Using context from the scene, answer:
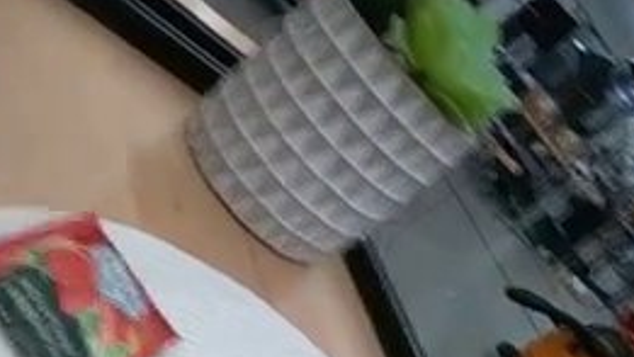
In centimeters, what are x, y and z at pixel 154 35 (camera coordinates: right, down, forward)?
(-10.6, -9.1, 51.0)

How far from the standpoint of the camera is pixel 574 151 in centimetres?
493.4

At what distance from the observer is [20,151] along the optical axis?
0.322 metres

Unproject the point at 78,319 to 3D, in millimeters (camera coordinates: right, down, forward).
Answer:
(-85, 50, 270)

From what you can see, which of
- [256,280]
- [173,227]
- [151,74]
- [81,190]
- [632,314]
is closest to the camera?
[81,190]

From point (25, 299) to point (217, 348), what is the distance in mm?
105

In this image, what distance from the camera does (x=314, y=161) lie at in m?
0.437

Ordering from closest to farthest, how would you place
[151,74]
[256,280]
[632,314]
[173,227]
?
[173,227] → [256,280] → [151,74] → [632,314]

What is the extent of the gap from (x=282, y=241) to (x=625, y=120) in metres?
4.804

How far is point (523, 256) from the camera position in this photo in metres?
4.935

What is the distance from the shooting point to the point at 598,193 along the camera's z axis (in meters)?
4.897

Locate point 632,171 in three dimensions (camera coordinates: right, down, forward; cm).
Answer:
(187.0, -2.8, 487.7)

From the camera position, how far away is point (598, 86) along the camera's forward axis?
4.905 metres

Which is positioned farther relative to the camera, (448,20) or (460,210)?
(460,210)

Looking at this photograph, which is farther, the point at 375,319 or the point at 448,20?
the point at 375,319

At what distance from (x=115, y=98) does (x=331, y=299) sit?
0.180 m

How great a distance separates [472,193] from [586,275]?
855 mm

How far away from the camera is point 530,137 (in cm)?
500.2

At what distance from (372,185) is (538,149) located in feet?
15.516

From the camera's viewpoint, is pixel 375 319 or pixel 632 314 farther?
pixel 632 314

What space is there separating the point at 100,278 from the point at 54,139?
0.291 feet

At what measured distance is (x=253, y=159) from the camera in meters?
0.443

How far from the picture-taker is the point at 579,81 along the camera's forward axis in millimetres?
4931
